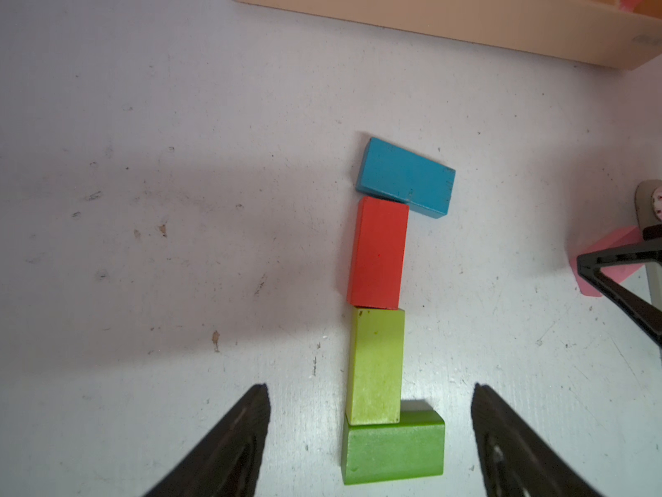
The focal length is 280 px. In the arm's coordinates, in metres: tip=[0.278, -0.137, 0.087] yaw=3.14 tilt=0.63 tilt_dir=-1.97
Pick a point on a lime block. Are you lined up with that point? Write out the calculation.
Lime block: at (375, 365)
Going straight down, the gripper lands at: (334, 349)
Error right in the picture ~ 0.021 m
Error up in the picture ~ -0.007 m
Picture right, in the arm's axes = (cos(yaw), sin(yaw)) = (cos(3.14), sin(3.14)) = (-1.000, 0.002)
Picture up, in the arm's axes = (-sin(yaw), cos(yaw)) = (-0.002, -1.000)
Move = error right * picture right + error up * picture up = 0.021 * (-1.000, 0.002) + (-0.007) * (-0.002, -1.000) = (-0.021, 0.007) m
New position = tip + move = (0.278, -0.137) + (-0.021, 0.007) = (0.257, -0.130) m
Distance to move = sqrt((-0.021)**2 + 0.007**2) = 0.022 m
Lined up (within 0.02 m)? 0.022 >= 0.02, so no
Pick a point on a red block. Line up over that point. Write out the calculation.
Red block: at (377, 254)
Going straight down, the gripper lands at: (334, 349)
Error right in the picture ~ 0.022 m
Error up in the picture ~ 0.051 m
Picture right, in the arm's axes = (cos(yaw), sin(yaw)) = (cos(3.14), sin(3.14)) = (-1.000, 0.002)
Picture up, in the arm's axes = (-sin(yaw), cos(yaw)) = (-0.002, -1.000)
Move = error right * picture right + error up * picture up = 0.022 * (-1.000, 0.002) + 0.051 * (-0.002, -1.000) = (-0.022, -0.051) m
New position = tip + move = (0.278, -0.137) + (-0.022, -0.051) = (0.256, -0.188) m
Distance to move = sqrt((-0.022)**2 + (-0.051)**2) = 0.056 m
Lined up to begin with (within 0.02 m)? 0.056 >= 0.02, so no
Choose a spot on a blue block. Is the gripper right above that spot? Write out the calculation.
Blue block: at (406, 176)
Going straight down, the gripper lands at: (334, 349)
Error right in the picture ~ 0.041 m
Error up in the picture ~ 0.096 m
Picture right, in the arm's axes = (cos(yaw), sin(yaw)) = (cos(3.14), sin(3.14)) = (-1.000, 0.002)
Picture up, in the arm's axes = (-sin(yaw), cos(yaw)) = (-0.002, -1.000)
Move = error right * picture right + error up * picture up = 0.041 * (-1.000, 0.002) + 0.096 * (-0.002, -1.000) = (-0.041, -0.096) m
New position = tip + move = (0.278, -0.137) + (-0.041, -0.096) = (0.237, -0.233) m
Distance to move = sqrt((-0.041)**2 + (-0.096)**2) = 0.104 m
Lined up (within 0.02 m)? 0.104 >= 0.02, so no
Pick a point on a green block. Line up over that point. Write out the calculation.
Green block: at (392, 447)
Going straight down, the gripper lands at: (334, 349)
Error right in the picture ~ 0.032 m
Error up in the picture ~ -0.050 m
Picture right, in the arm's axes = (cos(yaw), sin(yaw)) = (cos(3.14), sin(3.14)) = (-1.000, 0.002)
Picture up, in the arm's axes = (-sin(yaw), cos(yaw)) = (-0.002, -1.000)
Move = error right * picture right + error up * picture up = 0.032 * (-1.000, 0.002) + (-0.050) * (-0.002, -1.000) = (-0.032, 0.050) m
New position = tip + move = (0.278, -0.137) + (-0.032, 0.050) = (0.246, -0.087) m
Distance to move = sqrt((-0.032)**2 + 0.050**2) = 0.059 m
Lined up to begin with (within 0.02 m)? 0.059 >= 0.02, so no
